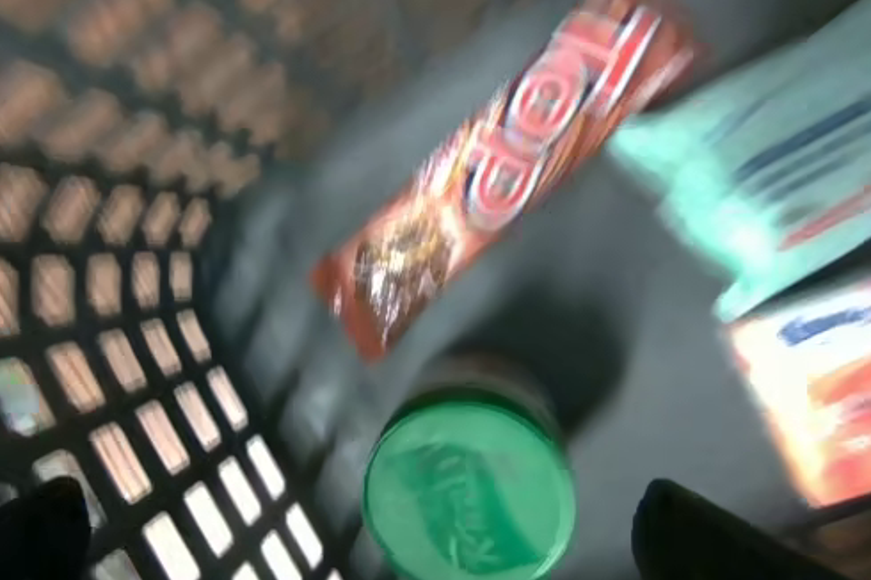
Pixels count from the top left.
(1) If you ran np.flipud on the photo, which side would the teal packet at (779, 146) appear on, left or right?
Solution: right
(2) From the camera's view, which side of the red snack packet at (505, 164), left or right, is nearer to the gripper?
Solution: left
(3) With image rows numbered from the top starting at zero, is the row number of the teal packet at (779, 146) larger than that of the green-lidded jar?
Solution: no
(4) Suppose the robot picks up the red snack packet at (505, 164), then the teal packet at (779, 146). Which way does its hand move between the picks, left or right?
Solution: right
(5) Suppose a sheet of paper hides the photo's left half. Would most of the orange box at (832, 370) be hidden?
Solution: no
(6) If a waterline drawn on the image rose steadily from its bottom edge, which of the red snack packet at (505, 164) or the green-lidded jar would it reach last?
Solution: the red snack packet
